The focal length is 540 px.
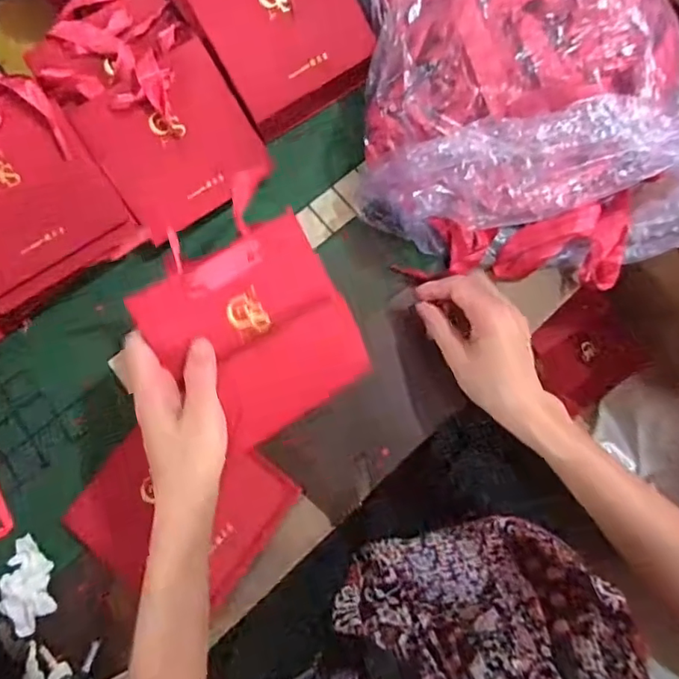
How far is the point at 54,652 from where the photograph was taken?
464mm

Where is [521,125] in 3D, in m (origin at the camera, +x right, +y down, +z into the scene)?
(0.143, -0.173, 0.427)

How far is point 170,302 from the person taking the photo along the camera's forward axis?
35.9 cm

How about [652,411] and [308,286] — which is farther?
[652,411]

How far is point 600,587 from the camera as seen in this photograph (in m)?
0.559

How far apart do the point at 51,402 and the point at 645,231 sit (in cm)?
56.6

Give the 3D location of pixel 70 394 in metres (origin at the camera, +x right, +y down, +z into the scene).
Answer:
(-0.255, 0.049, 0.498)

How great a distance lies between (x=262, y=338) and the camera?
400 millimetres

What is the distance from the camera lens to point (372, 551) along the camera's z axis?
1.929 ft

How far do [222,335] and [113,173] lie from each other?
0.675 ft

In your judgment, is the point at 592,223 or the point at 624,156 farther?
the point at 592,223

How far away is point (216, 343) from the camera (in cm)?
38.4

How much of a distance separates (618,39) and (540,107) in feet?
0.232

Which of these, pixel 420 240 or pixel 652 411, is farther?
pixel 652 411

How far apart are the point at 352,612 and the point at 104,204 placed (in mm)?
428

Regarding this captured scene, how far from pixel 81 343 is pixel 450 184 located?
1.195 ft

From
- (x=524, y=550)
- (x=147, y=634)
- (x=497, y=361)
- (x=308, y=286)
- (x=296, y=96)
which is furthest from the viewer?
(x=524, y=550)

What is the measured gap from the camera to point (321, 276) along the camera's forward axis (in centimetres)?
40.4

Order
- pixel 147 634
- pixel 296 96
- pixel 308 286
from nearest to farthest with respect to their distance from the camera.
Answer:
pixel 147 634 < pixel 308 286 < pixel 296 96

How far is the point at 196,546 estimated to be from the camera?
0.333 m

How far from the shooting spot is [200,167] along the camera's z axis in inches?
18.93

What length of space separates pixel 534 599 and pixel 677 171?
15.52 inches

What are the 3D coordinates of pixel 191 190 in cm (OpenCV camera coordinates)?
(-14.0, -14.2, 48.2)
